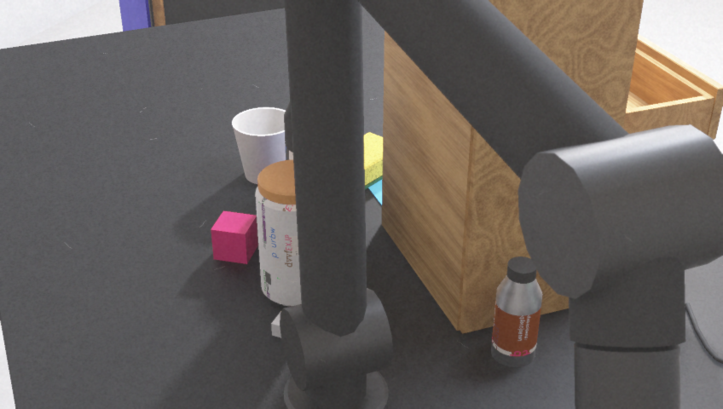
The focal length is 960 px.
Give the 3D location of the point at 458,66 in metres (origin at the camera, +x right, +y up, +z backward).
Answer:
(0.057, 0.081, -0.569)

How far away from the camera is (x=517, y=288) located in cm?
98.3

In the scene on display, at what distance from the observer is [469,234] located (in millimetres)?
1003

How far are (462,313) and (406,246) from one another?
0.505ft

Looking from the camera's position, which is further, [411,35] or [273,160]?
[273,160]

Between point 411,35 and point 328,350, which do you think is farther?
point 328,350

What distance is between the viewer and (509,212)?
39.64 inches

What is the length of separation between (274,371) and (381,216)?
1.089ft

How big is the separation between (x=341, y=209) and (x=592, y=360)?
349 millimetres

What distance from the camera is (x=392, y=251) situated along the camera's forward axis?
121.3 centimetres

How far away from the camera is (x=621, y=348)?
1.620ft

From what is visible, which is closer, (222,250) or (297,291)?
(297,291)

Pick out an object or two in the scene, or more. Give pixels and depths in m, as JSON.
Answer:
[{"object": "cube", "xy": [234, 237], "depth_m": 1.172}, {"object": "bottle", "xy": [517, 314], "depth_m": 0.991}, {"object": "cup", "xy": [259, 146], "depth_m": 1.310}]

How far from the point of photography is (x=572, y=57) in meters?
0.935

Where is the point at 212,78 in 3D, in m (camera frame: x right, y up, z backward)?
(-0.257, 0.217, -1.662)

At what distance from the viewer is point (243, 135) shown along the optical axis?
1.308 metres

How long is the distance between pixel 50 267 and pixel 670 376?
873mm

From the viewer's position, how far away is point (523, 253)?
1.043m
